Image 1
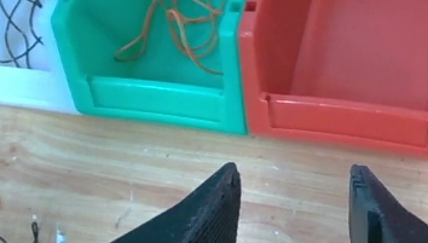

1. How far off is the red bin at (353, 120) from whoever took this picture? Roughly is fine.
approximately 28 cm
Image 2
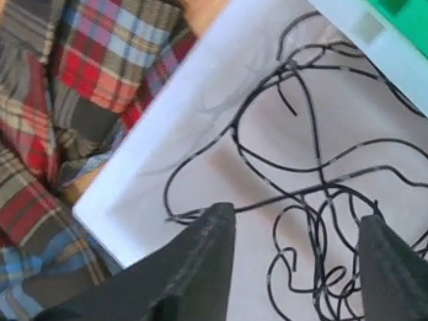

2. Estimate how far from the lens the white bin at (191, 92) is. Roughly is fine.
approximately 16 cm
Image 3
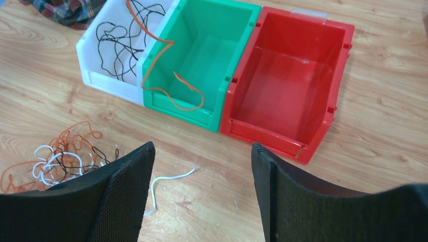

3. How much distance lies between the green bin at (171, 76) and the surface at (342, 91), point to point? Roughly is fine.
approximately 26 cm
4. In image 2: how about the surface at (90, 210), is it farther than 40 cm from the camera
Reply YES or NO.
NO
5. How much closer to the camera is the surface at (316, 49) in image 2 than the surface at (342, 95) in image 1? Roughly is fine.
13 cm
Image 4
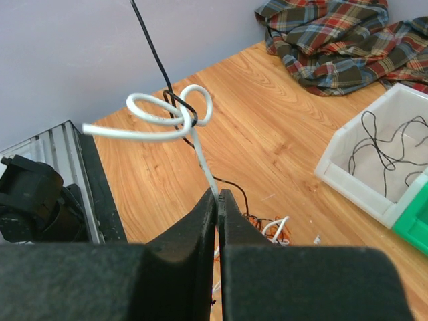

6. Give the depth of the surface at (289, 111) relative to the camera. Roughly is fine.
approximately 53 cm
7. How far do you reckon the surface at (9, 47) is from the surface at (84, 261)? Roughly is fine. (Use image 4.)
approximately 66 cm
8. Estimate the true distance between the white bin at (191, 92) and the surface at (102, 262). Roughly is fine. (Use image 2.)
approximately 15 cm
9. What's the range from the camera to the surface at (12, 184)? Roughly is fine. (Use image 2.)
approximately 29 cm
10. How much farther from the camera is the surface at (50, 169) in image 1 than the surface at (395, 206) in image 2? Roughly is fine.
18 cm
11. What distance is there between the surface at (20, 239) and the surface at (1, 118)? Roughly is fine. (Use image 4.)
approximately 36 cm
